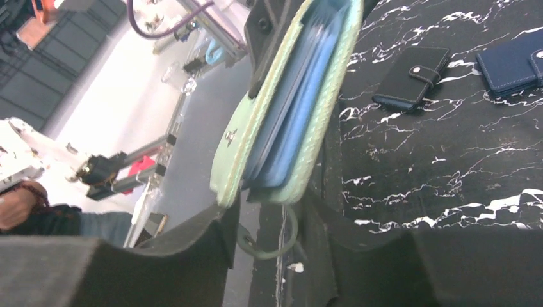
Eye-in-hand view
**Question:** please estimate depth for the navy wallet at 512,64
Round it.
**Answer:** 33 cm

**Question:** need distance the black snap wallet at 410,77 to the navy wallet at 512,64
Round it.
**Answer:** 12 cm

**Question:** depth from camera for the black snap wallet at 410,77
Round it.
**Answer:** 42 cm

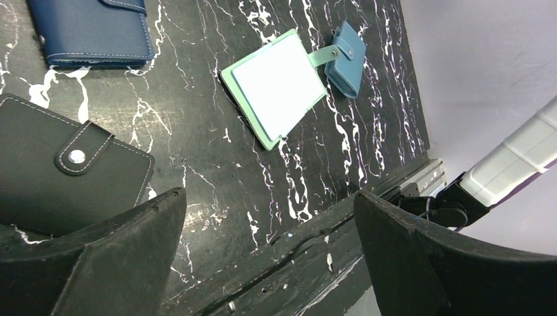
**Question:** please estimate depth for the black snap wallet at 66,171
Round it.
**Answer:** 19 cm

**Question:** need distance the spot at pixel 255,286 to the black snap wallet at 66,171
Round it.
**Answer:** 22 cm

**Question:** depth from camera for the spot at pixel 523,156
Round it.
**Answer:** 38 cm

